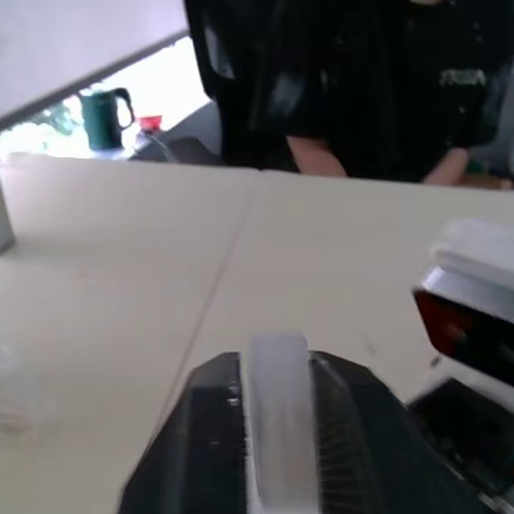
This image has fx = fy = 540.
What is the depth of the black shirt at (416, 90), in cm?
99.7
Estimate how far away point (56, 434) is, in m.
0.385
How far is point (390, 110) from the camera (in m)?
0.927
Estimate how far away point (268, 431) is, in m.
0.090
